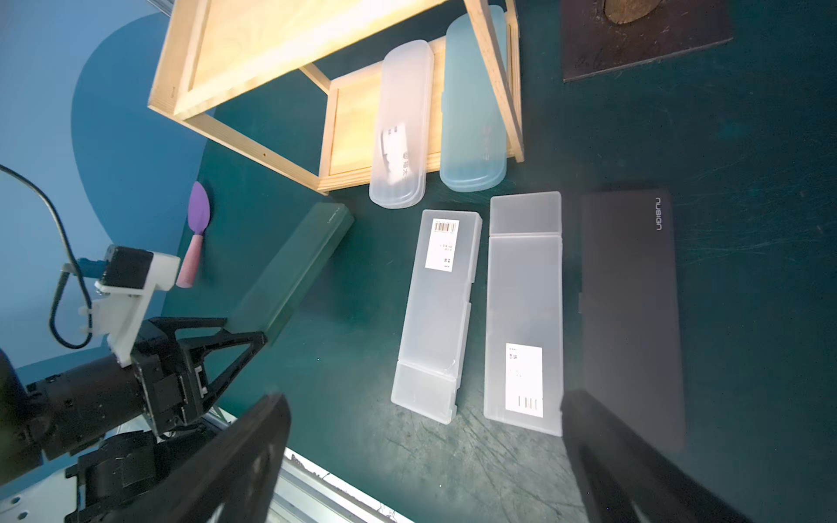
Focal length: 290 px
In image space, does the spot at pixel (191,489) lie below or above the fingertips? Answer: below
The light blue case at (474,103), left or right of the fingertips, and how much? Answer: 6.3 cm to the right
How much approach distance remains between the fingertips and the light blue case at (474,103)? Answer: 31.6 cm
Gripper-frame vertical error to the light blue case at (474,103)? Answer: 7.9 cm up
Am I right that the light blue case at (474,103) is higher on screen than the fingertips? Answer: yes
